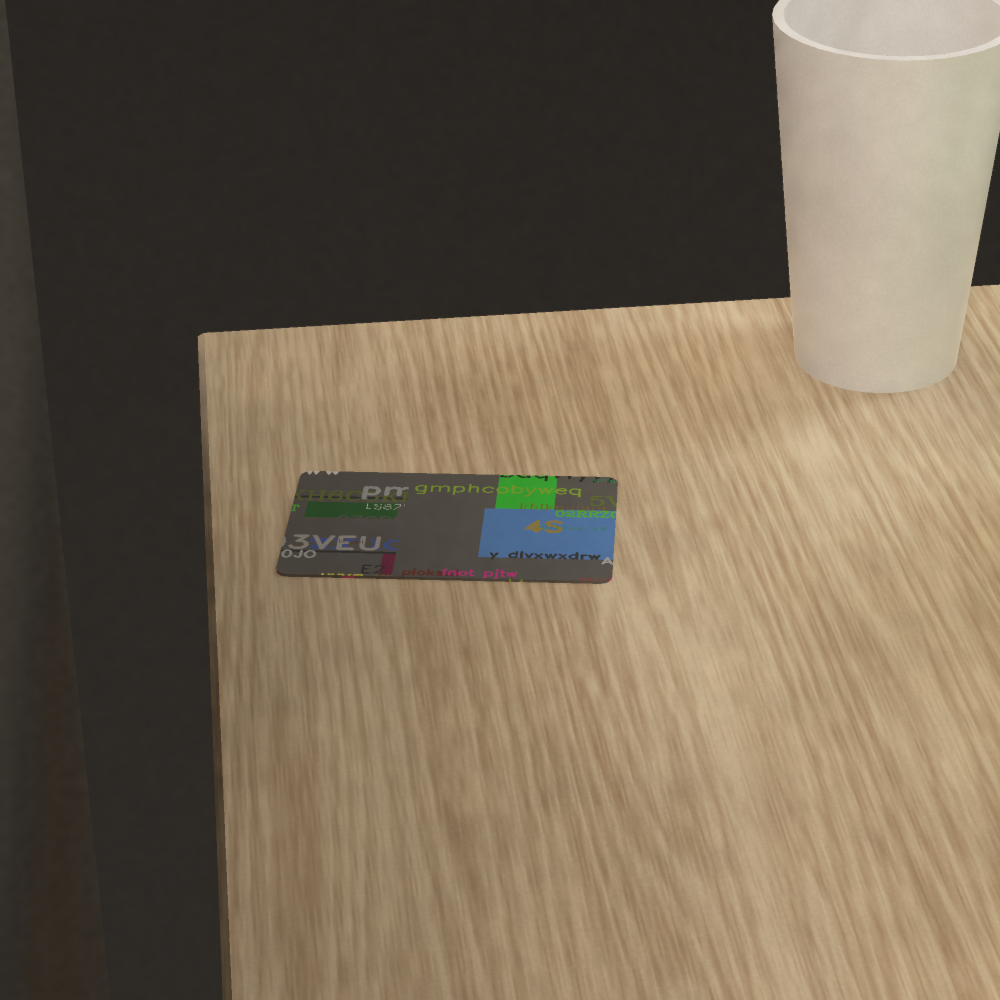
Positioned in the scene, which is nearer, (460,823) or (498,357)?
(460,823)

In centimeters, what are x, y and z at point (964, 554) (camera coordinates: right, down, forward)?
(11.9, 1.4, 71.9)

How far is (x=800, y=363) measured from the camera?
811 millimetres

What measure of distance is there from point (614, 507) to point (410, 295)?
1.842 m

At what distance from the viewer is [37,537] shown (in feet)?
2.560

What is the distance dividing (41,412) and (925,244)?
10.34 inches

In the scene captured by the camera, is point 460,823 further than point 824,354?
No

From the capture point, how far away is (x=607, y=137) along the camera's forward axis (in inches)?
113.84

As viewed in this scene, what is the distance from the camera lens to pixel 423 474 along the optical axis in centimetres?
75.8

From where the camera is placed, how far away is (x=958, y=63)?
0.741 meters

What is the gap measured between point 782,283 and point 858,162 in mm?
1835

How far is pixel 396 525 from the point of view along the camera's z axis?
73.5cm

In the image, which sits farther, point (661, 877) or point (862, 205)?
point (862, 205)

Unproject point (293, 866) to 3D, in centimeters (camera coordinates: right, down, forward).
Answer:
(-4.5, 8.0, 60.9)

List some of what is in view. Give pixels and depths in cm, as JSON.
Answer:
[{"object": "cup", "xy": [884, 180], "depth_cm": 75.8}]

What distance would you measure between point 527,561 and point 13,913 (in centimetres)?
16.3

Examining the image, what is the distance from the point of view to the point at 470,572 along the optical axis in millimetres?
713

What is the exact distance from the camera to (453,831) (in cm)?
61.9
